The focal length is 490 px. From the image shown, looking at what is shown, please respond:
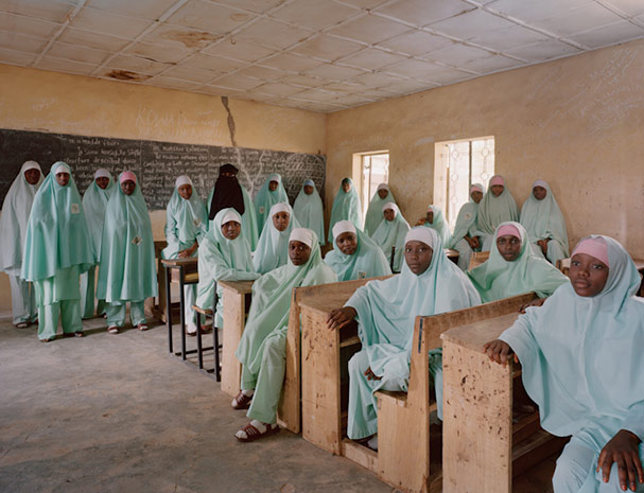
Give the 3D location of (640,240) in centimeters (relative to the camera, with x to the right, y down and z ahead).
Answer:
(334, -7, 514)

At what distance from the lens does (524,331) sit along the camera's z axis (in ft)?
6.66

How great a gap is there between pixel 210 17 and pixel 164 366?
3.12 meters

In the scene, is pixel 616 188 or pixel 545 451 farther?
pixel 616 188

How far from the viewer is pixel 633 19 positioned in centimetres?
445

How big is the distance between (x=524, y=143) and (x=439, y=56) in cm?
154

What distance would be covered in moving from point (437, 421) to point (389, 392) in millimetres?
773

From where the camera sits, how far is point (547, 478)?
2.47m

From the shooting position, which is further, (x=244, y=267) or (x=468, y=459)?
(x=244, y=267)

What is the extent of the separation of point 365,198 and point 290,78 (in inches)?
118

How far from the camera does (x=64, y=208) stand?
511cm

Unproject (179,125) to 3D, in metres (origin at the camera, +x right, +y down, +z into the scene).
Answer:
(-2.10, -1.79, 7.25)

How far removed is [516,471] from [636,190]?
12.9ft

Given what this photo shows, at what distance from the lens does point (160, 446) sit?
283cm

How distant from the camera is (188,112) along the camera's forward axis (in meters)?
7.32

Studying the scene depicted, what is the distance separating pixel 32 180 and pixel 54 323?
5.71ft

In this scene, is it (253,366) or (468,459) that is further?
(253,366)

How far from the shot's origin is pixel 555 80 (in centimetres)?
566

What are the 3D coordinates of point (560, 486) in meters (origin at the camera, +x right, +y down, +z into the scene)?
(0.83, 0.84, 1.71)

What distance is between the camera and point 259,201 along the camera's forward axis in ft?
25.8

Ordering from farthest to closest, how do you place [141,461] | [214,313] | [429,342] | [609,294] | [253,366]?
[214,313], [253,366], [141,461], [429,342], [609,294]

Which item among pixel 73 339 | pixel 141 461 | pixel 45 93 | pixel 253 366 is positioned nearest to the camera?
pixel 141 461

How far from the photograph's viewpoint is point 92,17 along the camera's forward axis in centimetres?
444
